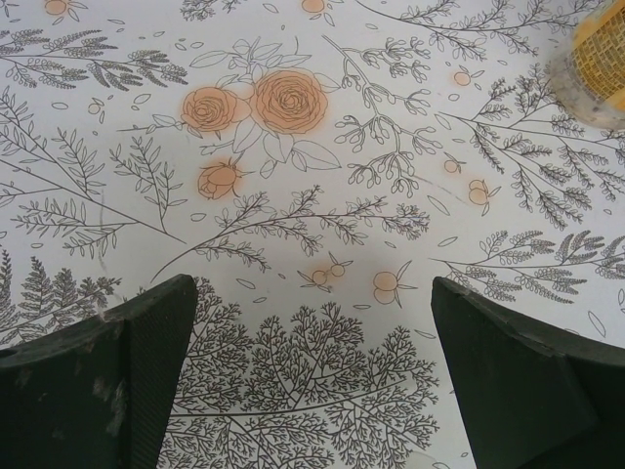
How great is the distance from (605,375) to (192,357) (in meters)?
0.143

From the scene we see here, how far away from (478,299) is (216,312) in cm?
10.7

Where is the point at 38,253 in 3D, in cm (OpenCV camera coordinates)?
(-12.1, 0.8, 16.9)

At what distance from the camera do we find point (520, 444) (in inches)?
3.36

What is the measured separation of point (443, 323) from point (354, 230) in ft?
0.216

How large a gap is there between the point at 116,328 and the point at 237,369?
0.270 feet

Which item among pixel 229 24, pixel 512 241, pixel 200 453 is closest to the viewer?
pixel 200 453

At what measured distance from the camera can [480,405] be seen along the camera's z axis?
0.104m

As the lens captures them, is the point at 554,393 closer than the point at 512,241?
Yes

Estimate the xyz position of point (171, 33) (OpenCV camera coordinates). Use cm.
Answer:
(-7.5, -10.9, 20.6)

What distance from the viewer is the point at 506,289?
0.591 feet

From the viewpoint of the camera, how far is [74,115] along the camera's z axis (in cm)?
18.9

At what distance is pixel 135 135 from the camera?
18.8 centimetres

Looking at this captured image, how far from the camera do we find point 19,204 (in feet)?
0.574

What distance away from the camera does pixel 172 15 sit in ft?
0.685

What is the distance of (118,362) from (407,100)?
182 mm

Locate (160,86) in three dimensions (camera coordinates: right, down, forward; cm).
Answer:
(-7.7, -7.7, 19.6)

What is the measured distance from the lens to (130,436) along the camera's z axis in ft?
0.311

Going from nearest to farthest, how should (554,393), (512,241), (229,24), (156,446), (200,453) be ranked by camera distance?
(554,393) < (156,446) < (200,453) < (512,241) < (229,24)

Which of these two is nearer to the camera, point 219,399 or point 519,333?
point 519,333

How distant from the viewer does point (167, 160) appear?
186 mm

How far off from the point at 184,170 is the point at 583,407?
0.172 metres
